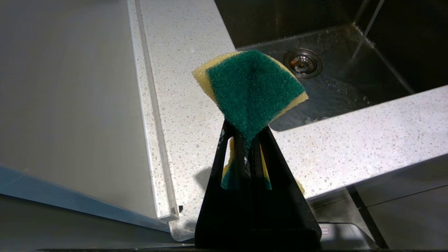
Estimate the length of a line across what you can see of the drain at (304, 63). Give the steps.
Physical span ≈ 11.2 cm
Edge pixels: (291, 50), (316, 75)
Apparent span = √((316 − 291)² + (75 − 50)²) = 35 px
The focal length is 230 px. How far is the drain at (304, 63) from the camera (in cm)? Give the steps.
Distance = focal length × physical span / apparent span = 230 × 11.2 / 35 = 73.6 cm
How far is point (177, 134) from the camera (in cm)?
33.5
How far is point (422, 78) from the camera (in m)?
0.600
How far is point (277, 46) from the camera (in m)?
0.720
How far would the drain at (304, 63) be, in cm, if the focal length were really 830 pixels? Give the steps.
Distance = focal length × physical span / apparent span = 830 × 11.2 / 35 = 265.6 cm
